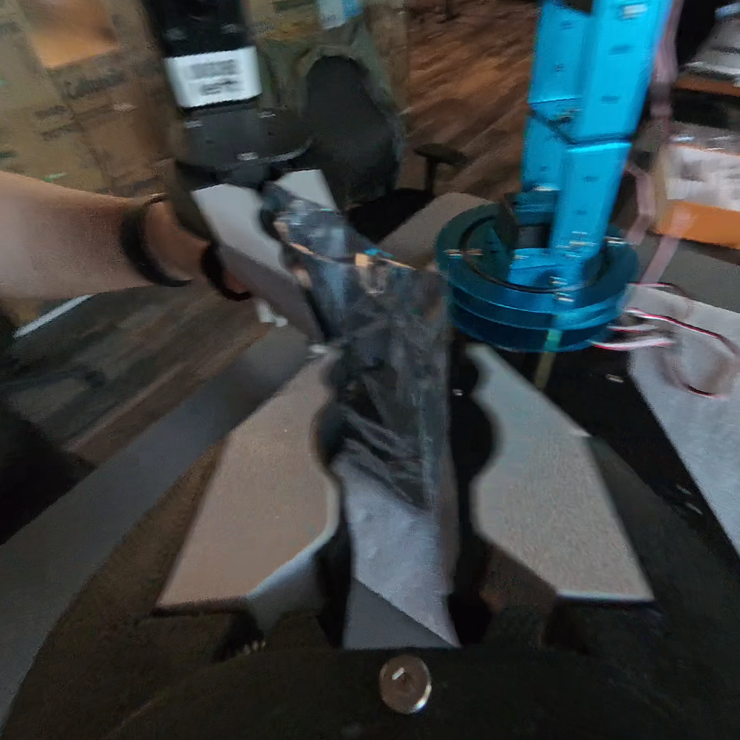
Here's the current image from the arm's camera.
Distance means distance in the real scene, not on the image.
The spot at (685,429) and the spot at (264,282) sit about 25.3 cm from each other.
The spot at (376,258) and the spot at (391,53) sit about 395.5 cm from each other.
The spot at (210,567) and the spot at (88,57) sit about 257.3 cm from each other.
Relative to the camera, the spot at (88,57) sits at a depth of 196.7 cm.
